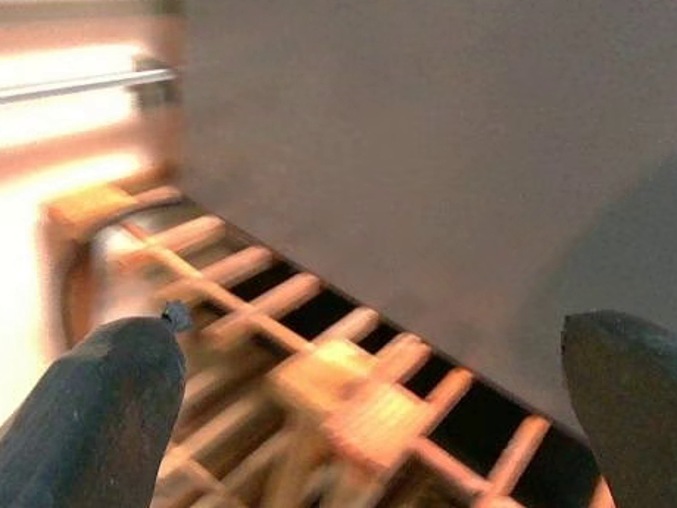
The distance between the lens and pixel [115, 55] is 43.5 centimeters.
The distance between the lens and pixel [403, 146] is 32.4 centimeters.
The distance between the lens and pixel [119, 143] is 48.8 centimeters.
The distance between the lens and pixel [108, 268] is 46.5 centimeters.
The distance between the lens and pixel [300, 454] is 33.8 centimeters.
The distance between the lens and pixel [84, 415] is 6.5 centimeters.
